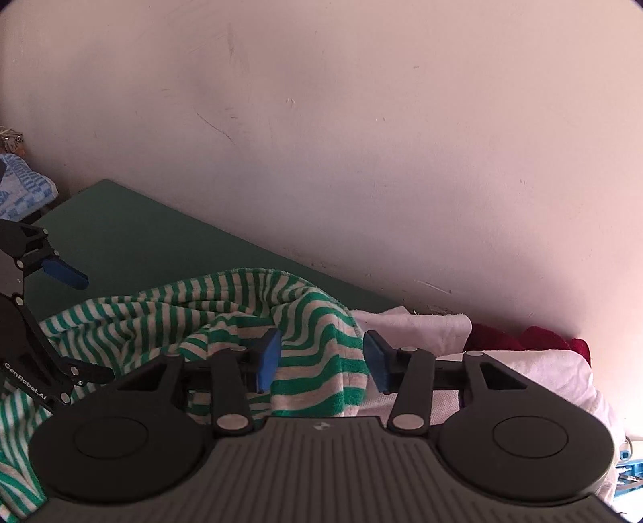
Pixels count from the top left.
checking depth order, pixel column 231, row 44 or pixel column 76, row 164 nearer the camera? Use a full sentence.
Weighing pixel column 231, row 44 against pixel column 76, row 164 for camera distance, the nearer is pixel column 231, row 44.
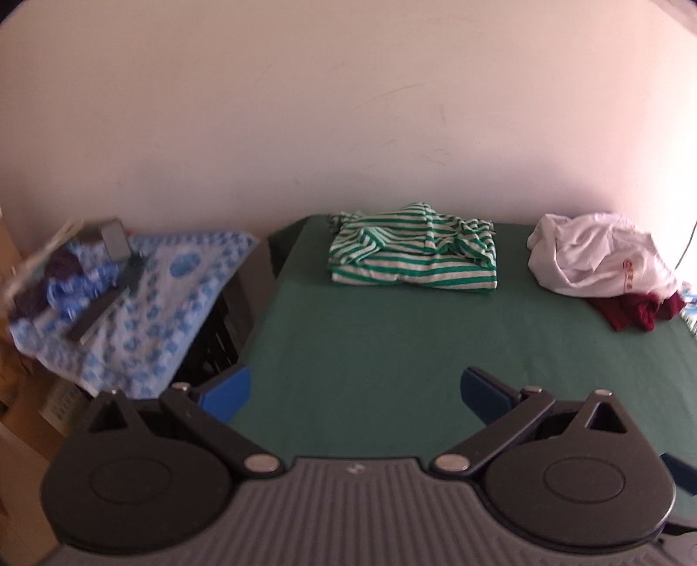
checking depth order, the blue cloth at column 144, row 296 or pixel column 618, row 330 nearer the camera? Use a full sentence.
Weighing the blue cloth at column 144, row 296 against pixel column 618, row 330 for camera distance, the nearer is pixel column 618, row 330.
